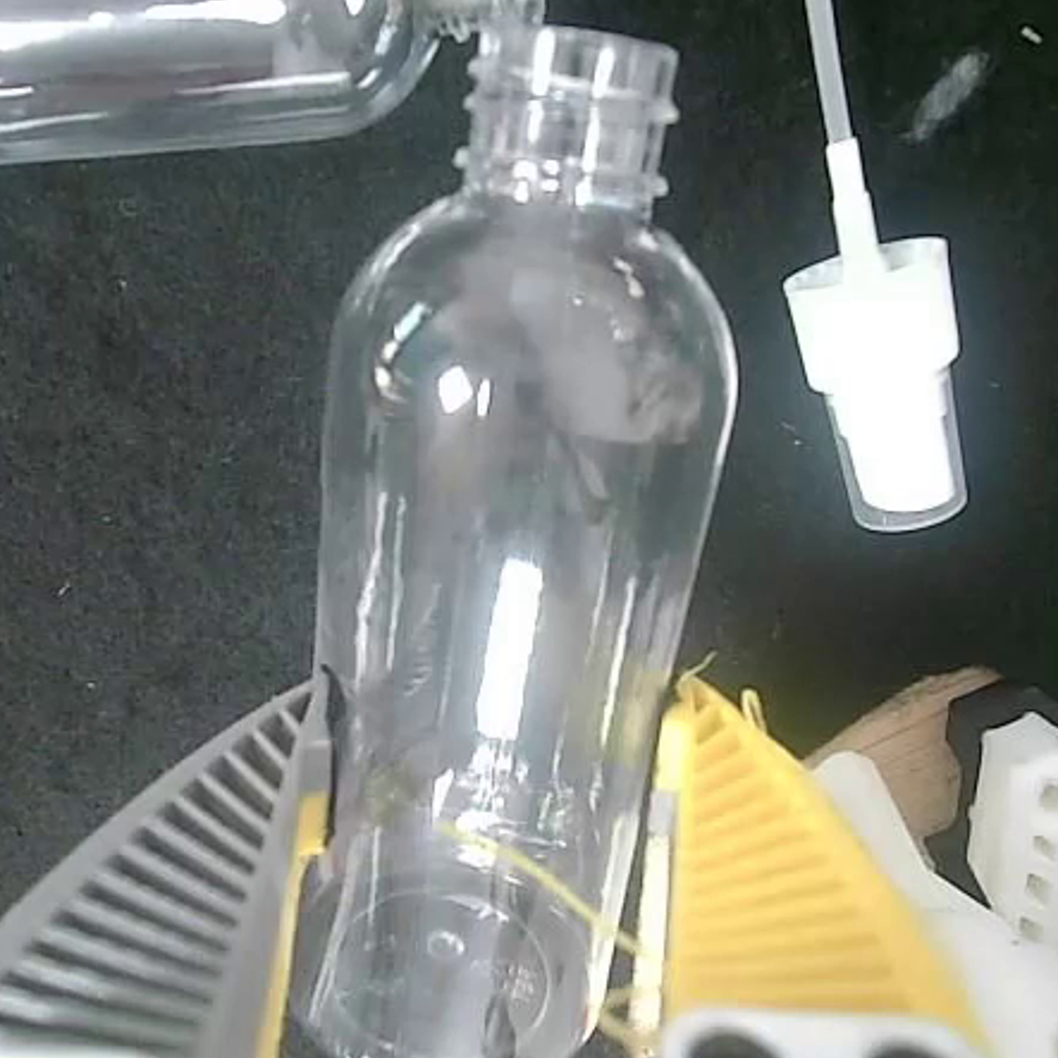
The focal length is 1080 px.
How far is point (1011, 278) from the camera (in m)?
0.179
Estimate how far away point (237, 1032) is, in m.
0.086
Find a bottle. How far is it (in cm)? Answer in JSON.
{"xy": [533, 366], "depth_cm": 10.5}
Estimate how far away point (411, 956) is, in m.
0.127
